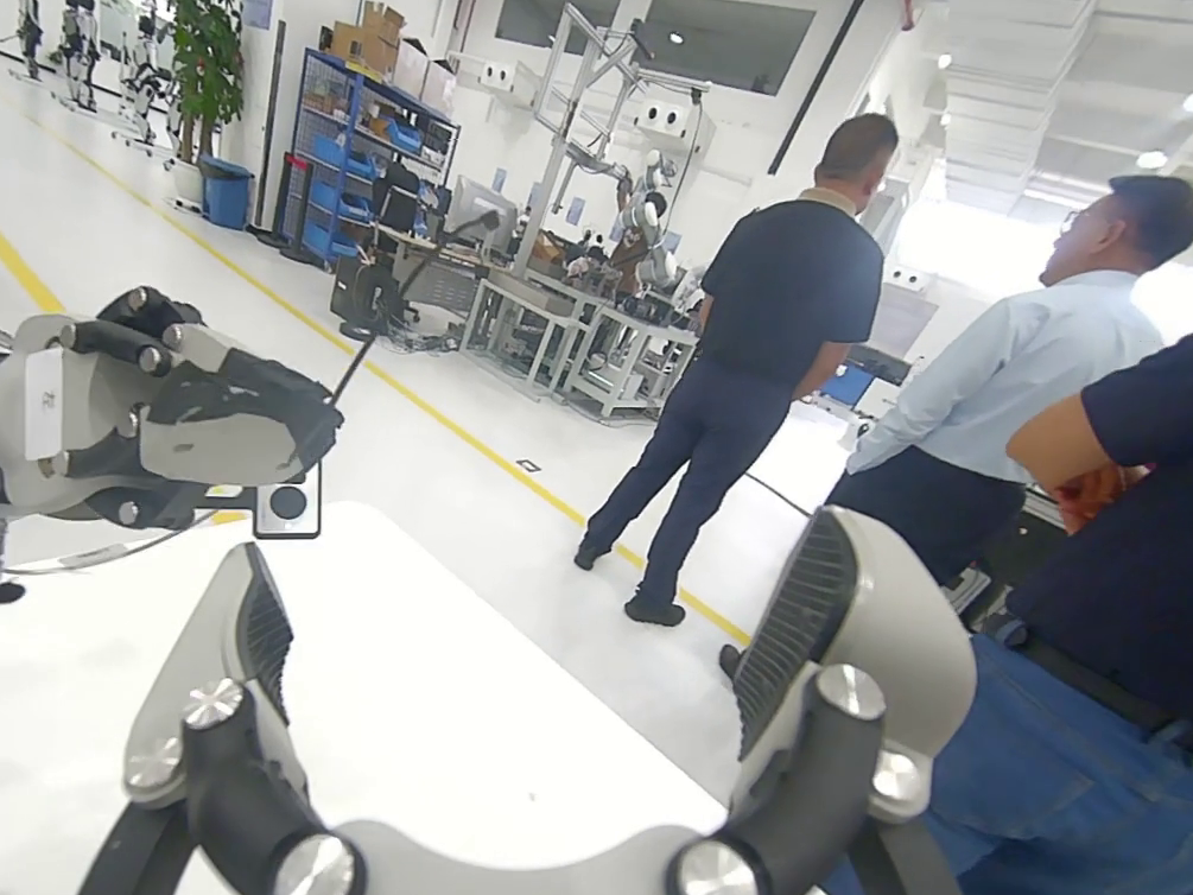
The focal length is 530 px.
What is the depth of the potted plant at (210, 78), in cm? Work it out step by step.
Physical size ≈ 50.3 cm
Edge pixels: (175, 81), (241, 77)
Apparent size = √((241 - 175)² + (81 - 77)²) = 66 px
Distance from the camera = focal length · physical size / apparent size = 530 · 50.3 / 66 = 403.9 cm
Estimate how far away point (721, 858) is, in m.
0.061
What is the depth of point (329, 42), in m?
4.233
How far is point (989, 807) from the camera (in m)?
0.692
